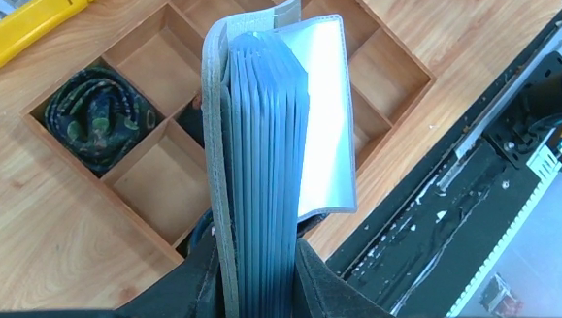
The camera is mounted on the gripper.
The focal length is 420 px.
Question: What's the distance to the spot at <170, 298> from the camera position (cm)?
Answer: 9

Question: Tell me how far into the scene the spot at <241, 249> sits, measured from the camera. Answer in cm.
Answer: 10

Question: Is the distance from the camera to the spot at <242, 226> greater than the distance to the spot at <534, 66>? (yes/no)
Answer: No

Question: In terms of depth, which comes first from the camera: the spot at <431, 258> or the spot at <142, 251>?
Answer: spot at <142, 251>

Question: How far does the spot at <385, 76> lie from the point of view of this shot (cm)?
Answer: 52

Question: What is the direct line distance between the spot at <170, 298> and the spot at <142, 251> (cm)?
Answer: 33

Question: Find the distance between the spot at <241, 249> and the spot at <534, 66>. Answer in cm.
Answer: 65

